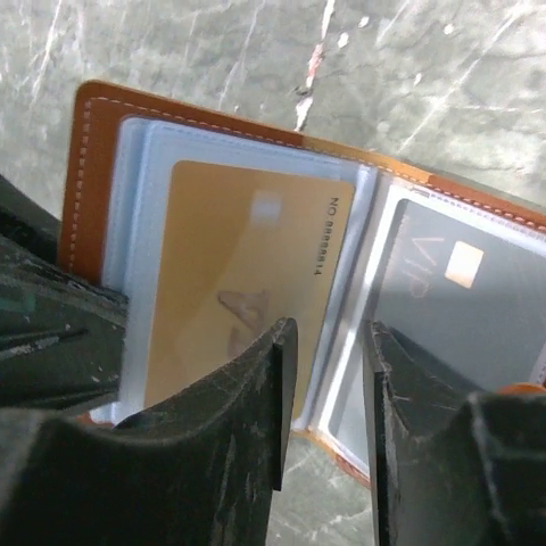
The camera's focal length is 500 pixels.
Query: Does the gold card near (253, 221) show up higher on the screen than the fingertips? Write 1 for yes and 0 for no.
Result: 1.
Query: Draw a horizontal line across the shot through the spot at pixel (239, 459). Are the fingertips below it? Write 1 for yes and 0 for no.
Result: 0.
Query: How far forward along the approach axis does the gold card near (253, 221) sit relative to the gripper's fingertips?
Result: ~1.5 centimeters.
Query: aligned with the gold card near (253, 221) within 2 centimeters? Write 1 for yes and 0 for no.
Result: 0
